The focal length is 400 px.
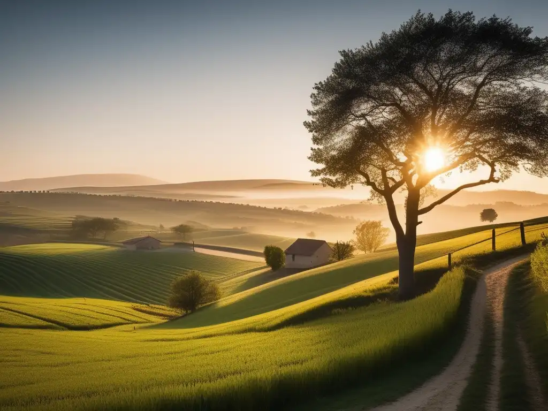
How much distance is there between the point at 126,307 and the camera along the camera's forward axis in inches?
2689

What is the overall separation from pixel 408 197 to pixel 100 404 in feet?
68.8

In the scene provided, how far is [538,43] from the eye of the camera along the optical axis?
21094 mm

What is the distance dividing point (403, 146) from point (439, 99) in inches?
130

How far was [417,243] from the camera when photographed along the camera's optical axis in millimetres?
67250

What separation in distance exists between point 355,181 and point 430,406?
18.5 m

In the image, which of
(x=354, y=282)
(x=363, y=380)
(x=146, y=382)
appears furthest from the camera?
(x=354, y=282)

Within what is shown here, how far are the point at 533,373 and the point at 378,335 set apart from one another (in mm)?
4833

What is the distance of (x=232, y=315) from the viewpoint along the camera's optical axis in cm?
4672

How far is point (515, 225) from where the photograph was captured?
2354 inches

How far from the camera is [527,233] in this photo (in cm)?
4156

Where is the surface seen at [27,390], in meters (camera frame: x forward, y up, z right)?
(18.02, -8.30, -11.06)

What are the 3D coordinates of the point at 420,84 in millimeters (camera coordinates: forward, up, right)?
(23266, 6997, 8486)

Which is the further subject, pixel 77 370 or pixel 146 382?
pixel 77 370

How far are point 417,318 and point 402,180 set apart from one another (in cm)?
1150

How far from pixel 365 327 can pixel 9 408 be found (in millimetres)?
13652

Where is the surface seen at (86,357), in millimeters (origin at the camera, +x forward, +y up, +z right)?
(27234, -10297, -12695)

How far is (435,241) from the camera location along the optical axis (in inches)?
2623

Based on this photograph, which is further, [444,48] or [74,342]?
[74,342]

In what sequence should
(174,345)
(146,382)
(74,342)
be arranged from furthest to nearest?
(74,342) > (174,345) > (146,382)

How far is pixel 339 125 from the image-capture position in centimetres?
2528

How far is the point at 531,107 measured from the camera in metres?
21.9

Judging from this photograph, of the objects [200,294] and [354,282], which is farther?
[200,294]
